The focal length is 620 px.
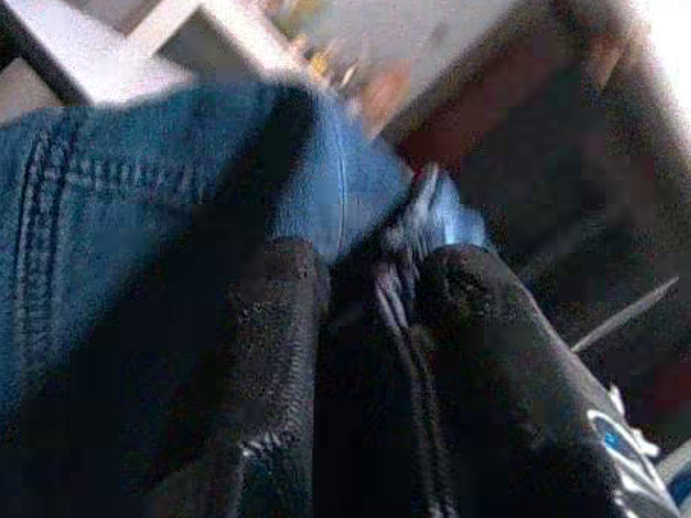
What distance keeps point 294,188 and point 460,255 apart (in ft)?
0.151

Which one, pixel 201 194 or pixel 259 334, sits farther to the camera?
pixel 201 194

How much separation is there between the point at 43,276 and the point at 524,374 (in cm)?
11.8

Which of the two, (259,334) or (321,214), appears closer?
(259,334)

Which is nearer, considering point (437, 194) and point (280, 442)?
point (280, 442)

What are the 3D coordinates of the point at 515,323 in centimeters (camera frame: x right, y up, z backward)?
(1.9, -0.7, -7.2)

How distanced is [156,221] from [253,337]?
81mm

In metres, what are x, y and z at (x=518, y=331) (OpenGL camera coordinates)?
(0.019, -0.008, -0.071)

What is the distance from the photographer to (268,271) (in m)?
0.080

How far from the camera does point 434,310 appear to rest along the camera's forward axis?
3.30 inches

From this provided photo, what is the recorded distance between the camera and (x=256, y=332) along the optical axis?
69 mm

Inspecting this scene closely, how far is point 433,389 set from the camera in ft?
0.269

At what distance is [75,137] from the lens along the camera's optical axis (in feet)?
0.473

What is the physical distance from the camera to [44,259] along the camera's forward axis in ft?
0.465

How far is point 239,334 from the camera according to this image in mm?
69

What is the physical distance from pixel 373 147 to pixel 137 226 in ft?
0.188

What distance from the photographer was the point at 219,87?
14.5 centimetres

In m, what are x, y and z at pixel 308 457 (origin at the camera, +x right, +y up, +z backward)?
(-0.004, -0.020, -0.062)

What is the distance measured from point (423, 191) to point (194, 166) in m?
0.055

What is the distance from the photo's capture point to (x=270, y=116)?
5.47 inches
